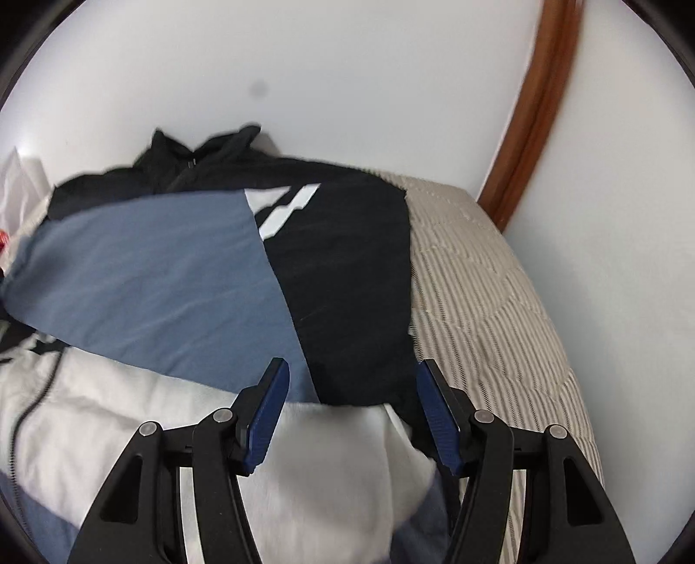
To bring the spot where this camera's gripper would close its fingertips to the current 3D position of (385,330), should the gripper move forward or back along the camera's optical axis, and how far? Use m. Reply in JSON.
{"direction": "forward", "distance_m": 0.036}

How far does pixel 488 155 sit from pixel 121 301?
532 millimetres

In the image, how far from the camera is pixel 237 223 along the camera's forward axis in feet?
0.712

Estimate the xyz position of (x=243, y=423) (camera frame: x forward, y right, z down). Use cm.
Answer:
(7.1, -3.3, 4.0)

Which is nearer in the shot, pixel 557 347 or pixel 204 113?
pixel 557 347

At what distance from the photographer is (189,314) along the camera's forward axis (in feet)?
0.496

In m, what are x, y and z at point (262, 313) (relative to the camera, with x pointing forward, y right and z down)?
(0.160, -0.054, 0.011)

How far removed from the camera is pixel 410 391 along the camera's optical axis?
14.7 centimetres

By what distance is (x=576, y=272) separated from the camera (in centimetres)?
27.9

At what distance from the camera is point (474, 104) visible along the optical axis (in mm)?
307

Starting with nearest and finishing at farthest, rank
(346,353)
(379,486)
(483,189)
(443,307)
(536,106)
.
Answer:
(379,486) → (346,353) → (443,307) → (536,106) → (483,189)

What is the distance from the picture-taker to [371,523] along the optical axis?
3.81 inches

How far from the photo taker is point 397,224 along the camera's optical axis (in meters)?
0.267

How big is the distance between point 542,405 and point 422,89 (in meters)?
0.420

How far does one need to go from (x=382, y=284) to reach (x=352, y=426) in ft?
0.340

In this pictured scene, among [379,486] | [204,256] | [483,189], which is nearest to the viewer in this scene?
[379,486]

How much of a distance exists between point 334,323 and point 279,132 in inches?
13.03

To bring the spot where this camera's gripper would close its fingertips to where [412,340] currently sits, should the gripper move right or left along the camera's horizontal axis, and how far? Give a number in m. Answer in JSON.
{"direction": "right", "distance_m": 0.038}

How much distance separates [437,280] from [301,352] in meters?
0.153

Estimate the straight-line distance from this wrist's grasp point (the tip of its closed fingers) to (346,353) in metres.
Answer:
0.021

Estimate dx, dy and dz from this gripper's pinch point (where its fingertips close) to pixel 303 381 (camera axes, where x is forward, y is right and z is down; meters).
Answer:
(0.007, -0.026, 0.010)

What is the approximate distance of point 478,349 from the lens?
19.7 centimetres

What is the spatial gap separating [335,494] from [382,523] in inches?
1.15

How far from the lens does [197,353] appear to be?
137mm

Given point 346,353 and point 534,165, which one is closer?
point 346,353

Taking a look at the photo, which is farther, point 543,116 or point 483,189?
point 483,189

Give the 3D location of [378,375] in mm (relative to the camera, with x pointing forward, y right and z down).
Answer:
(147, 16, 46)
